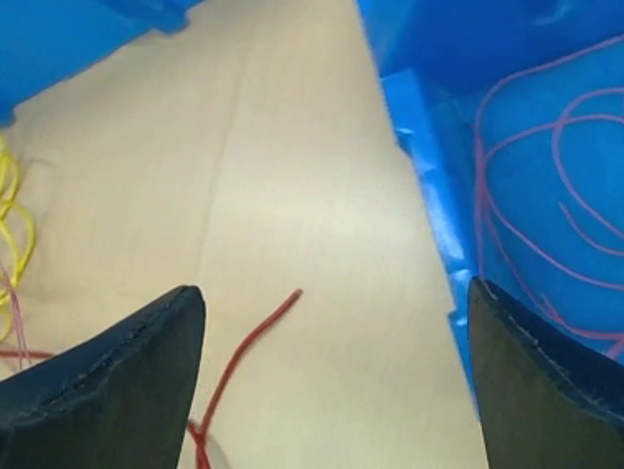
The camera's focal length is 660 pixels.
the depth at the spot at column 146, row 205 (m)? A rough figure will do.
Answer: 0.37
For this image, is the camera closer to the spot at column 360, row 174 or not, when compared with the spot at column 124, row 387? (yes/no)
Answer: No.
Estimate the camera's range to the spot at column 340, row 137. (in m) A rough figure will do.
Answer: 0.33
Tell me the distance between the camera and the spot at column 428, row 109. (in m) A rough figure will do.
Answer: 0.26
